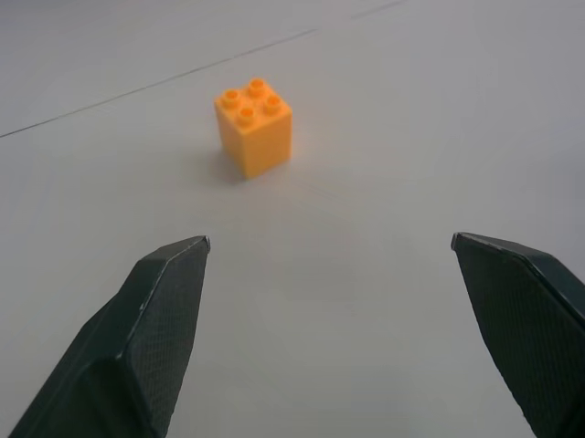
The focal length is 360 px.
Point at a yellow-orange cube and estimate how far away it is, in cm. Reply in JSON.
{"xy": [253, 126], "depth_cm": 18.5}
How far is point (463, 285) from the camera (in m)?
0.115
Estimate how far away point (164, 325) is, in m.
0.068
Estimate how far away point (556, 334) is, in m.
0.062
